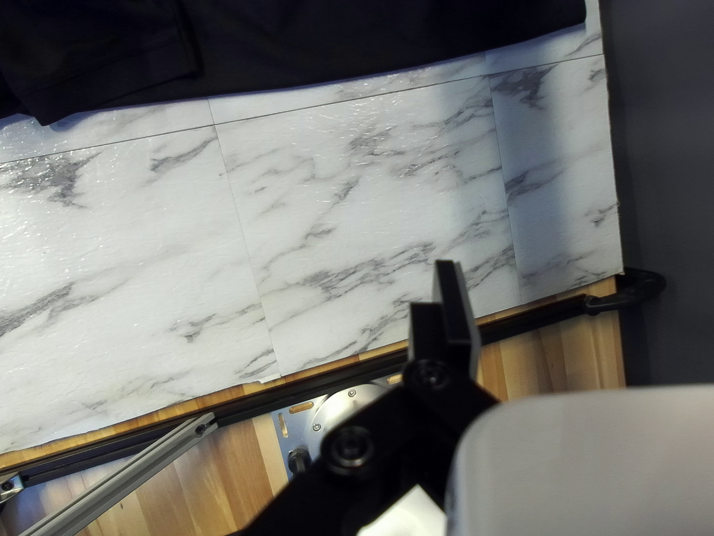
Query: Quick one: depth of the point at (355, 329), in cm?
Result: about 59.8 cm
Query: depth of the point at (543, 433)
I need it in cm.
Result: about 7.3 cm
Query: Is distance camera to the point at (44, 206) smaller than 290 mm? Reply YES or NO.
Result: NO
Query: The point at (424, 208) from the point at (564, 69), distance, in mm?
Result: about 234 mm
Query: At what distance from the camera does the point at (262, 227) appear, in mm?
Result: about 556 mm
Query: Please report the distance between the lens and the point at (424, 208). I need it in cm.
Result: about 59.4 cm
